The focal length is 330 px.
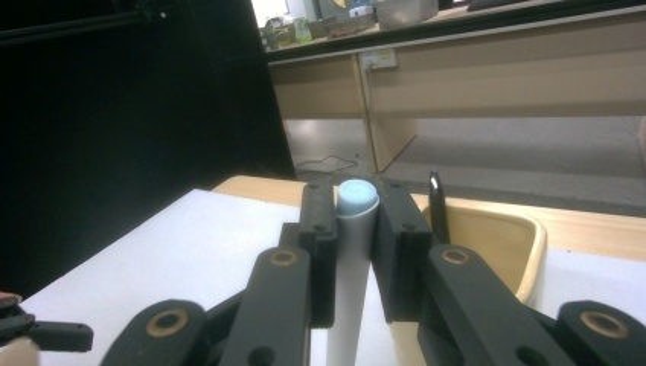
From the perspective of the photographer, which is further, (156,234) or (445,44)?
(445,44)

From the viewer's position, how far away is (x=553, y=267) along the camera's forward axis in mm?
303

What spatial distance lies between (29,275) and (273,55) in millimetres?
1202

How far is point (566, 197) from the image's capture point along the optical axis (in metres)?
1.425

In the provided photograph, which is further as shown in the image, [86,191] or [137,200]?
[137,200]

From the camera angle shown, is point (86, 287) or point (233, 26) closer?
point (86, 287)

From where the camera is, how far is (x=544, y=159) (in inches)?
67.68

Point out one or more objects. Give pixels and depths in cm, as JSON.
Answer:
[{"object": "white plastic tube", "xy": [351, 252], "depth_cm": 9.8}]

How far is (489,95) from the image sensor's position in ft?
4.678

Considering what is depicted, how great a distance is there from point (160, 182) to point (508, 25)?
1357mm

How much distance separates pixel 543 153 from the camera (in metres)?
1.770

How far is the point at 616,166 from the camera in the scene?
1.536 meters

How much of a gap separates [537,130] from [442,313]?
2.361 meters

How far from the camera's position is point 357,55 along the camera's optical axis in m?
1.586

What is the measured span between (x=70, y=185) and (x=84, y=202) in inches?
2.57

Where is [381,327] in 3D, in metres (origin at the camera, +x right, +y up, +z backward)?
(0.052, -0.126, -0.289)

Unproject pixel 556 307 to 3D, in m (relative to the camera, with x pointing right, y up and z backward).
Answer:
(0.192, -0.102, -0.269)

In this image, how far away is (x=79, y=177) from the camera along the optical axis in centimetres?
103.2
